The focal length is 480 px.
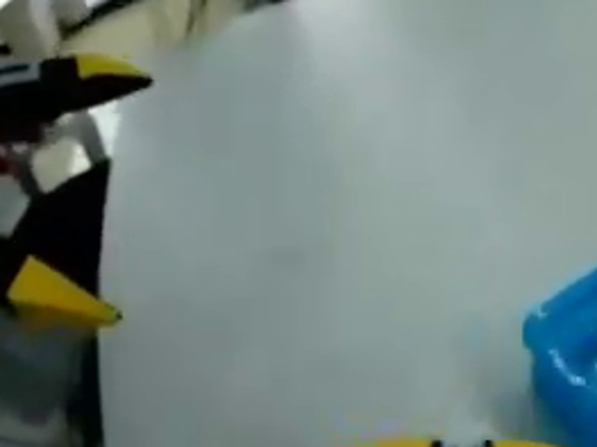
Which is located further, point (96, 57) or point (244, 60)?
point (244, 60)

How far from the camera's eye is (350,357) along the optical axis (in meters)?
0.250

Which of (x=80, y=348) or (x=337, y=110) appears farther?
(x=337, y=110)

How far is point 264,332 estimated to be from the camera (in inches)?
10.92

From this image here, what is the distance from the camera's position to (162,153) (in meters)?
0.448

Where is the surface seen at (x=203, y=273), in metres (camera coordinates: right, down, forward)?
(-0.066, 0.033, 0.324)

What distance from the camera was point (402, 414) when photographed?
0.220 meters

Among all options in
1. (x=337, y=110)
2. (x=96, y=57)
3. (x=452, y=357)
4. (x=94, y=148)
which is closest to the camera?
(x=452, y=357)

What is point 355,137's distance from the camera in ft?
1.245

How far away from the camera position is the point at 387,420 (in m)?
0.220

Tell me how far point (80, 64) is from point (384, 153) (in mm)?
226

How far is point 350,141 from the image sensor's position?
1.238ft

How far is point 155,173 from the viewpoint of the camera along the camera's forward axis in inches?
16.75

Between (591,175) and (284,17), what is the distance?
47.1 cm

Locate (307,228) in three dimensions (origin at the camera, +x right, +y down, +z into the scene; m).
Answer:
(0.006, 0.003, 0.325)

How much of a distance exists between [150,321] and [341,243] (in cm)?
13.8

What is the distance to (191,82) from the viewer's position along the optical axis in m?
0.540

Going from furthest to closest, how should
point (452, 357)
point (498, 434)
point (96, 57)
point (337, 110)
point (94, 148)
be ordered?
point (94, 148), point (337, 110), point (96, 57), point (452, 357), point (498, 434)

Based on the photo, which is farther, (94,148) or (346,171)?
(94,148)

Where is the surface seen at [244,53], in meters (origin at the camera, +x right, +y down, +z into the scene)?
(-0.075, -0.201, 0.559)

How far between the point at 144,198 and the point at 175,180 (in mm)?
32

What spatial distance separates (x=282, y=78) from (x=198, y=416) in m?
0.346

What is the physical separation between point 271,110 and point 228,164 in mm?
78
